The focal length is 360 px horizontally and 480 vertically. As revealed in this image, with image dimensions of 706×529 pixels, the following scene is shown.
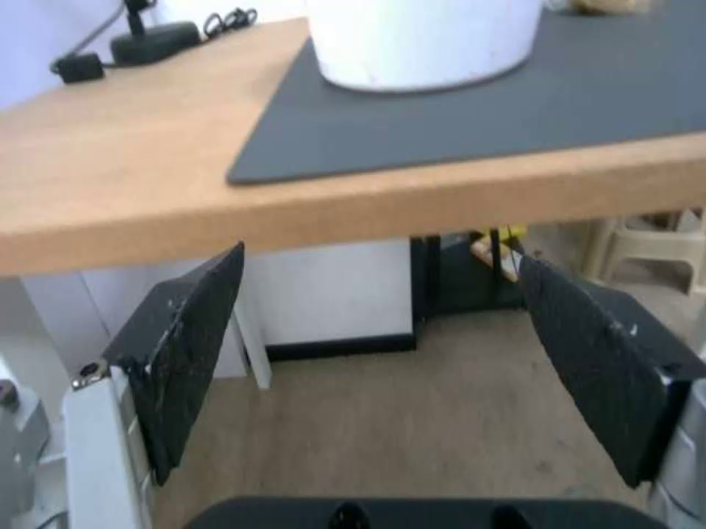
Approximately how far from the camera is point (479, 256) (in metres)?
1.304

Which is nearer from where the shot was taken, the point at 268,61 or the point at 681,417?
the point at 681,417

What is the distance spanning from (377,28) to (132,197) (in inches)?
7.27

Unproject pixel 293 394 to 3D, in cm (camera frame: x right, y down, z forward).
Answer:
(-18.0, 29.3, 108.2)

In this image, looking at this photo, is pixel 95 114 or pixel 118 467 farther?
pixel 95 114

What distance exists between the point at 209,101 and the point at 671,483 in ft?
1.240

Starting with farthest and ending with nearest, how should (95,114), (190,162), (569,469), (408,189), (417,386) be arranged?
(417,386) → (569,469) → (95,114) → (190,162) → (408,189)

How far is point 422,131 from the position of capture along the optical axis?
0.229 metres

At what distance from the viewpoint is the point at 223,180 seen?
0.730 ft

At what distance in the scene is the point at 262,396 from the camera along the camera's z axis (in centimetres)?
109.4

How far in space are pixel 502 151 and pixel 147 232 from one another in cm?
20.9

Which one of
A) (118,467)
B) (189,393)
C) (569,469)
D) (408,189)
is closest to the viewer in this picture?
(118,467)

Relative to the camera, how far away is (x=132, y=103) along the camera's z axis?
38.4cm

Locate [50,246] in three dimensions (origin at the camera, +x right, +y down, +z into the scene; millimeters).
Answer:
(-187, -8, 219)

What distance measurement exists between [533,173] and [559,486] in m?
0.836

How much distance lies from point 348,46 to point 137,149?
6.96 inches

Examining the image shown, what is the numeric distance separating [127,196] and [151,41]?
1.486 ft

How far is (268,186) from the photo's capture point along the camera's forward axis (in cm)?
21.0

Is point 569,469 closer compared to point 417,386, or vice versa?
point 569,469

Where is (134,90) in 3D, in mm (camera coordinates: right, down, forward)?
(-262, -158, 427)

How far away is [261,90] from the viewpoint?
0.357 m

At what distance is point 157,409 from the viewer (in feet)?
0.255

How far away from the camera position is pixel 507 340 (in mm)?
1116
